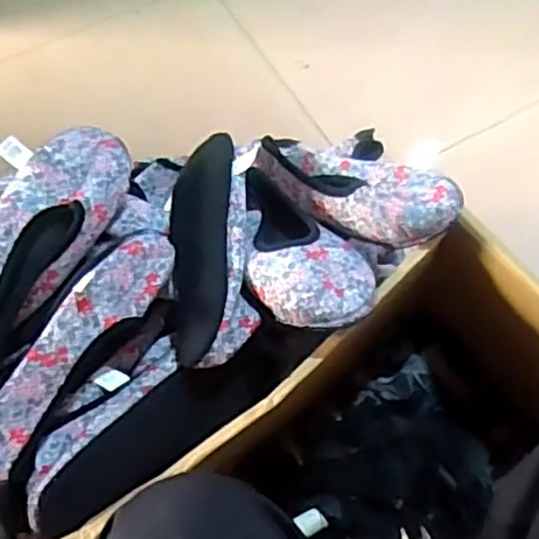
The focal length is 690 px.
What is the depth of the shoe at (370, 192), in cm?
69.9
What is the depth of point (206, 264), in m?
0.630
